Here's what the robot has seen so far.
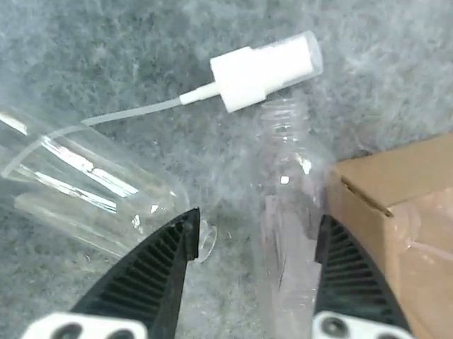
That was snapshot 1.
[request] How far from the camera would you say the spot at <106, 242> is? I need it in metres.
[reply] 0.158
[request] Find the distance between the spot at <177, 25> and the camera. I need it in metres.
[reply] 0.135
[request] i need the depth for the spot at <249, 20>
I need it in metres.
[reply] 0.138
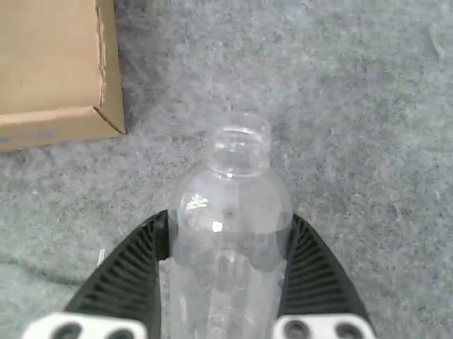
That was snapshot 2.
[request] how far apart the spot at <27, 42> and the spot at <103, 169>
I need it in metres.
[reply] 0.103
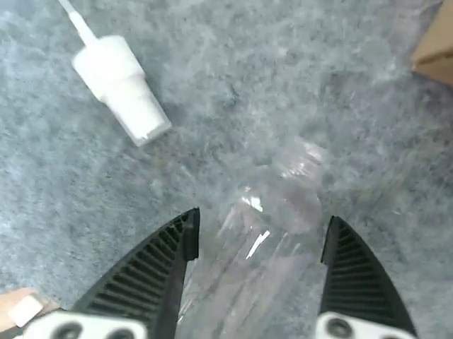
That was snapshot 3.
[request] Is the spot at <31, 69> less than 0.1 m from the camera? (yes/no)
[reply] No.
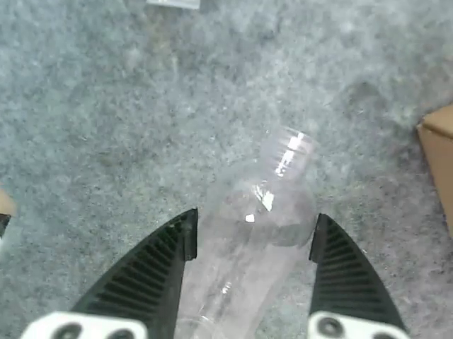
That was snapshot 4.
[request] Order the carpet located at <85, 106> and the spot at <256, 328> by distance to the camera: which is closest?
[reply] carpet located at <85, 106>
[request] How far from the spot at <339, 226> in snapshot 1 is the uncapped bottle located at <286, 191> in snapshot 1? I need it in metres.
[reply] 0.040
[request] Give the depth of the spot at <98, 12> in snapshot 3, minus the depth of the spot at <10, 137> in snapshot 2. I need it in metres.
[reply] -0.034
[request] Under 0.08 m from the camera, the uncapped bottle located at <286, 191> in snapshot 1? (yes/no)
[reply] No.
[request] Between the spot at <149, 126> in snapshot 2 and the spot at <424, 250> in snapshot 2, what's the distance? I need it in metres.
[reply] 0.201
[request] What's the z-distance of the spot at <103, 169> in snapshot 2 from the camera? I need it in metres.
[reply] 0.209
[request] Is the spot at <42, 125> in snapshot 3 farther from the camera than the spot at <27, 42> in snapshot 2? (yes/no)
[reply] No.
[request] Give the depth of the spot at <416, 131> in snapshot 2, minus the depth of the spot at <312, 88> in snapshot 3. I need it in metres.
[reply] 0.090
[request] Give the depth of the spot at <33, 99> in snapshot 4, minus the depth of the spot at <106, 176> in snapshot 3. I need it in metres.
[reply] -0.024
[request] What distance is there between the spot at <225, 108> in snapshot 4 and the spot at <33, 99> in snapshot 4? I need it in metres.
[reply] 0.076
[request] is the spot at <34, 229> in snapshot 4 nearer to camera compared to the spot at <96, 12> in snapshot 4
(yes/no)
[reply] No.
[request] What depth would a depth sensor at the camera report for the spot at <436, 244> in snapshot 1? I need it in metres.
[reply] 0.177
